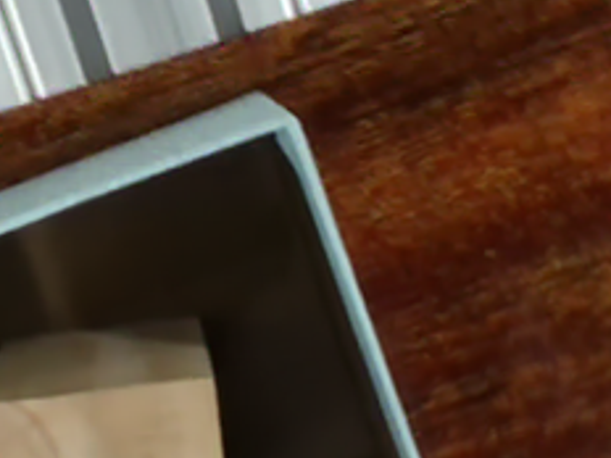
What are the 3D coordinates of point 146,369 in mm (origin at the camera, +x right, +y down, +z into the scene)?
(-41, 36, 303)

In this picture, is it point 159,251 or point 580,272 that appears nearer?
point 159,251

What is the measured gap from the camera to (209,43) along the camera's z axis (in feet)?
1.121

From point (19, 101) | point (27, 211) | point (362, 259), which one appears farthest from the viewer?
point (362, 259)

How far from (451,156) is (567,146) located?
34 mm

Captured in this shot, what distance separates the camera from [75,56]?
337 mm

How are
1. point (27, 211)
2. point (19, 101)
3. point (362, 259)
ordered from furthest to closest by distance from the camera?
point (362, 259) > point (19, 101) > point (27, 211)

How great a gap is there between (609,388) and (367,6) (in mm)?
139

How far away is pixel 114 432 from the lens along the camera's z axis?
29.0 centimetres

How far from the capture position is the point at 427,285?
1.195ft

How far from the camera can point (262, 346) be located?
35.6 cm

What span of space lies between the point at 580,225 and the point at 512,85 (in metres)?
0.047

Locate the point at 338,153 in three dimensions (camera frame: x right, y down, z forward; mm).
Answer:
(10, -22, 353)

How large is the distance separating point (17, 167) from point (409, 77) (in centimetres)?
11.7

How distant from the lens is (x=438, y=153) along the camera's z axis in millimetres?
357

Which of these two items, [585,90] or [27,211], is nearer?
[27,211]

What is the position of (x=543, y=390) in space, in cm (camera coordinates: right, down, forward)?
(7.3, 5.0, 37.6)

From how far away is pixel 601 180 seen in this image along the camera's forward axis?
366 mm

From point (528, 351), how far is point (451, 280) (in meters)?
0.033

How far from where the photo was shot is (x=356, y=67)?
0.349m

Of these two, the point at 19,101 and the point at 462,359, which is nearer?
the point at 19,101

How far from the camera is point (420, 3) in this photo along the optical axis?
1.144ft

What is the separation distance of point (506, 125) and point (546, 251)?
0.133 feet
